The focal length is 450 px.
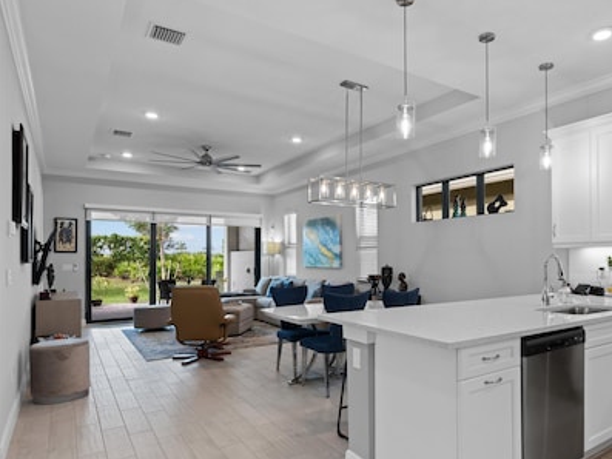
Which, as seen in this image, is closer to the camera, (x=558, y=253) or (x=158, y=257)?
(x=558, y=253)

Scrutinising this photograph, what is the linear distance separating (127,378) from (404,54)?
4.18m

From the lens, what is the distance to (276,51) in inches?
162

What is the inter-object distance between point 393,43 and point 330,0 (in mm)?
702

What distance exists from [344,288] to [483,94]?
2.55 metres

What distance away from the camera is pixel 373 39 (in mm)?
3395

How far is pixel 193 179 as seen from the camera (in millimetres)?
9712

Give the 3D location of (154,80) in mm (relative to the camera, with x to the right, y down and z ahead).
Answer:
(-1507, -1512, 5013)

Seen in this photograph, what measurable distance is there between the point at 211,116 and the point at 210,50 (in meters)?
1.94

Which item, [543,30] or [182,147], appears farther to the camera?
[182,147]

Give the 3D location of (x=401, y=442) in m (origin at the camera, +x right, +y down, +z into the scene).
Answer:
(0.49, 1.09, 2.18)

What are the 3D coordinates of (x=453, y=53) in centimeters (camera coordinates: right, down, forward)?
(119, -139, 355)

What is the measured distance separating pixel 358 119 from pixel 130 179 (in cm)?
525

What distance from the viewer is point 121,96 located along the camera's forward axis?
5.54m

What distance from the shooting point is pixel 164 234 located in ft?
32.1

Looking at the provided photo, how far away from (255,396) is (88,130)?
394 cm

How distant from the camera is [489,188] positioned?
4.95 metres

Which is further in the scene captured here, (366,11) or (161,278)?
(161,278)

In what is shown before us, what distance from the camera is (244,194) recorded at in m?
10.3

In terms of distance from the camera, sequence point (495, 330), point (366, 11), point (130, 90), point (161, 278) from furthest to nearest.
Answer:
point (161, 278), point (130, 90), point (366, 11), point (495, 330)

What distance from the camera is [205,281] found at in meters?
10.2

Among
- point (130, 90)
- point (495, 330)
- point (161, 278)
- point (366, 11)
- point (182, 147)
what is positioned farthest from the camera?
point (161, 278)

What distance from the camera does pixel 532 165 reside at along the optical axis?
4343mm
